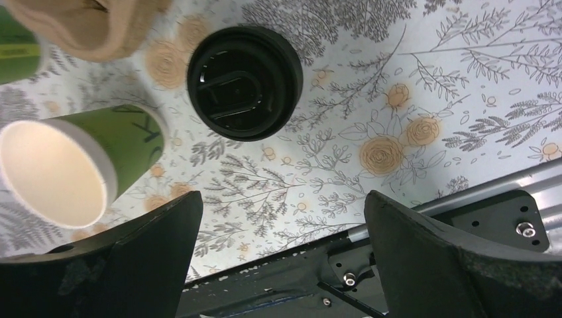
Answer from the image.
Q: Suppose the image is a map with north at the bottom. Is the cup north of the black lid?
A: yes
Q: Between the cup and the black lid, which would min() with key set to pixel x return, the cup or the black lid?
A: the cup
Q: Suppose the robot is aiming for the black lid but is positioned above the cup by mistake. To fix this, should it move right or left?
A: right
